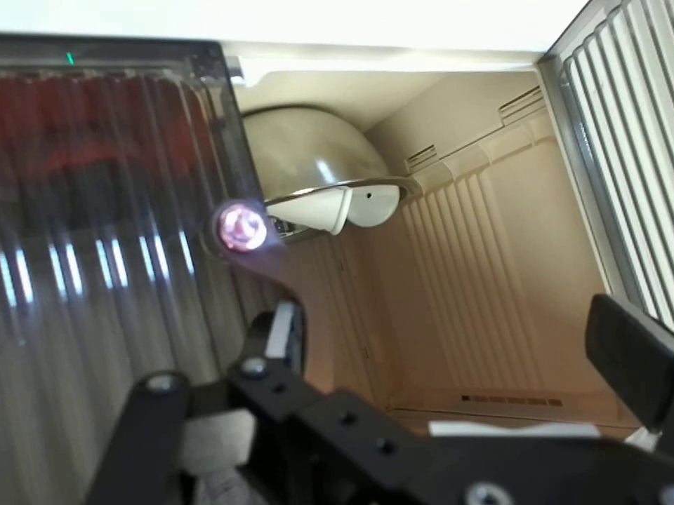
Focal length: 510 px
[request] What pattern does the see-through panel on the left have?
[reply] Parallel ridges
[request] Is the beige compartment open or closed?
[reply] Open
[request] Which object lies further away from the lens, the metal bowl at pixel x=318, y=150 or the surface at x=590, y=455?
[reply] the metal bowl at pixel x=318, y=150
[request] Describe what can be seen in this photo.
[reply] A beige compartment with ribbed walls holds a shiny, rounded metal object with white pieces under its rim. On the left is a dark, see-through ribbed panel with a shiny pinkish knob, and on the right is a lighter ribbed panel. Black gripper parts with screws reach in along the bottom.
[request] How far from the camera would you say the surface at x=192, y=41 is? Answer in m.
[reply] approximately 0.177 meters
